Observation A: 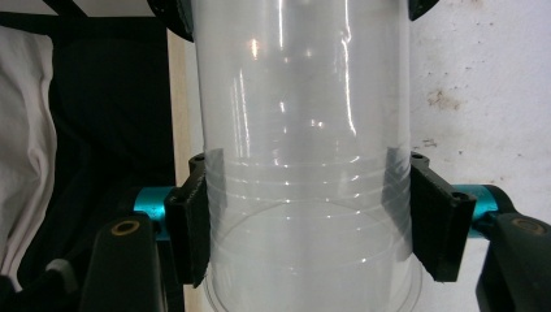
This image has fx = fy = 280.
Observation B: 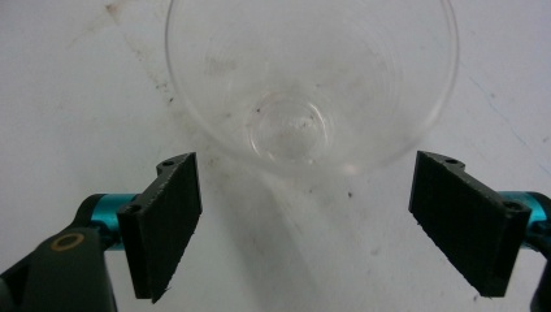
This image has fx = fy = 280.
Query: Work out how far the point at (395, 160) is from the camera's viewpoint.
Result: Roughly 158 mm from the viewpoint.
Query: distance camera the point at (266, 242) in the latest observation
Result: The depth is 149 mm.
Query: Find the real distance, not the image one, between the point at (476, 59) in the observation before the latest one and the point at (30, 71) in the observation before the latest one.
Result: Best guess: 444 mm.
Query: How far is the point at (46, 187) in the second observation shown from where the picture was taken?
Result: It's 151 mm away.
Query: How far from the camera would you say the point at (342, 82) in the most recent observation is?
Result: That's 166 mm.
